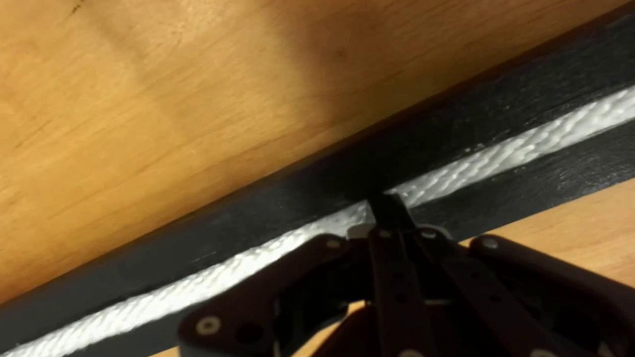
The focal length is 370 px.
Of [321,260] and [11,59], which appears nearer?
[321,260]

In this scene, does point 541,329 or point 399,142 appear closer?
point 541,329

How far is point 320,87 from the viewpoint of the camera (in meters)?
0.201

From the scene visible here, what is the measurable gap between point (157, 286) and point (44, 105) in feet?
0.425

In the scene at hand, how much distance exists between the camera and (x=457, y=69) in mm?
190

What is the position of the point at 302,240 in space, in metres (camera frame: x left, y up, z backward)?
(0.008, -0.030, -0.181)

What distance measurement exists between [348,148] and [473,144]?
5.2 centimetres

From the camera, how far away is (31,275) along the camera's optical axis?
0.283 metres

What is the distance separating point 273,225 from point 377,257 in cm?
8.1

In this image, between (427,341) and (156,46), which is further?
(156,46)

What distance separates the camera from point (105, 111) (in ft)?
0.722

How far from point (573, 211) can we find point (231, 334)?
217 millimetres

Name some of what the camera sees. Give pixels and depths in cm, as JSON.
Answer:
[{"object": "black bar", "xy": [279, 211], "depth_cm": 17.5}]

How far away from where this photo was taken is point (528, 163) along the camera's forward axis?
15.7cm

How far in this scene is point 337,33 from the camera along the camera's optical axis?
18.9cm

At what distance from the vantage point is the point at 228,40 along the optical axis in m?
0.196

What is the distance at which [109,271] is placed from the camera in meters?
0.198

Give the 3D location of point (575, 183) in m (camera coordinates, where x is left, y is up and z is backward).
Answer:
(-0.111, -0.002, -0.159)
